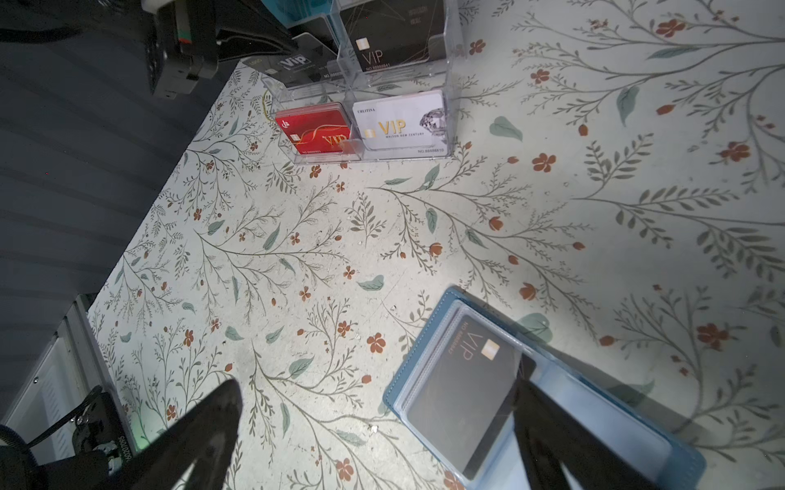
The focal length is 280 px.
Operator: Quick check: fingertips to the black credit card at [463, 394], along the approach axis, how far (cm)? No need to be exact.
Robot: About 7 cm along the axis.
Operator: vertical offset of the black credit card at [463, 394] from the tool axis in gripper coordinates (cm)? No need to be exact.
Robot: You'd move 9 cm down.
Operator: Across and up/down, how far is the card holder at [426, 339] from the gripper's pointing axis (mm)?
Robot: Shift 41 mm to the right and 80 mm down.
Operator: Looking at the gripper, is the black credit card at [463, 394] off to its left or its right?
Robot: Right, judging by the image.
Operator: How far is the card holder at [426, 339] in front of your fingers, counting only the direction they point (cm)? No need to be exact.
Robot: 10 cm or so.
